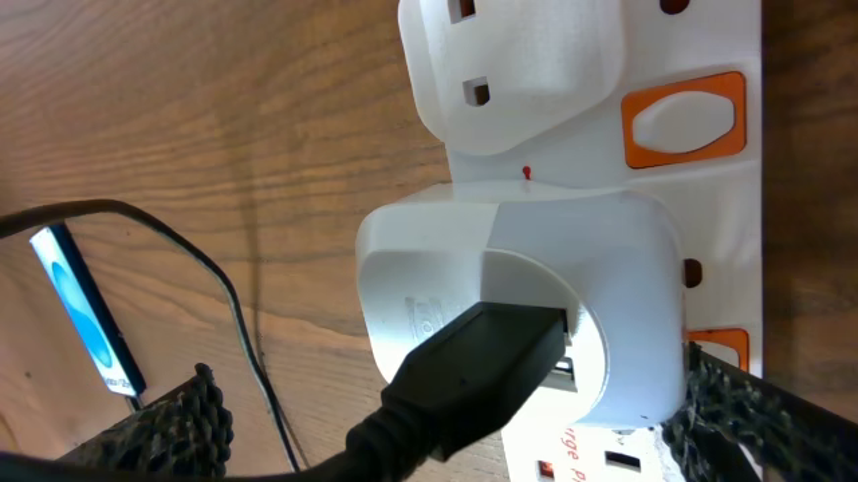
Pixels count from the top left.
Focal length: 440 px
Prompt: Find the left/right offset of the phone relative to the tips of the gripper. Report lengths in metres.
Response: left 0.297 meters

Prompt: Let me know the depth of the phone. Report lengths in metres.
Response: 0.341 meters

